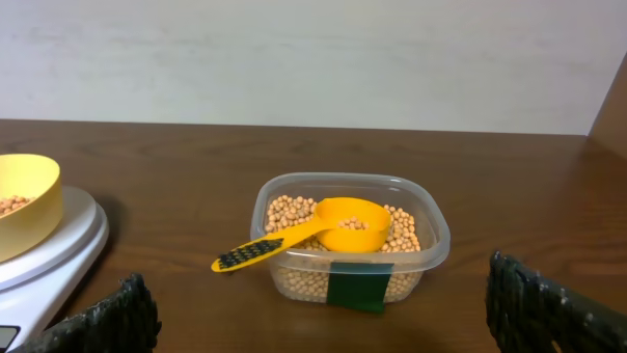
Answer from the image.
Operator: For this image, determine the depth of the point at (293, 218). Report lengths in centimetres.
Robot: 29.9
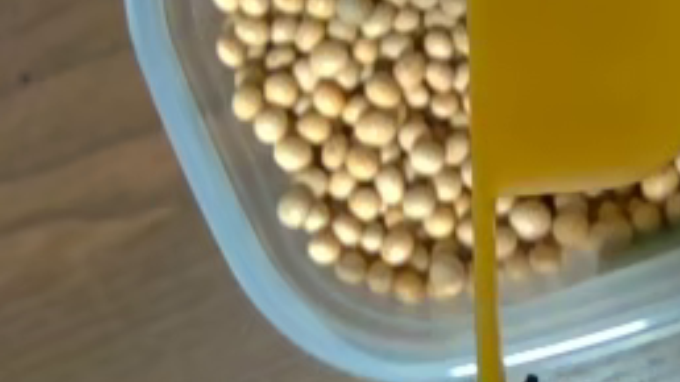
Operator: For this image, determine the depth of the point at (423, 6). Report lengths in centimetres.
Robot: 16.4
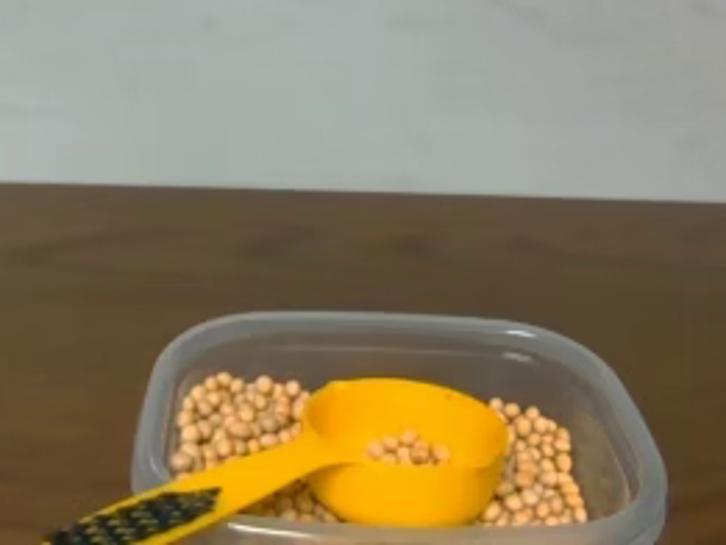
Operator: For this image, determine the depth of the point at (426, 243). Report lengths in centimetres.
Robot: 56.9
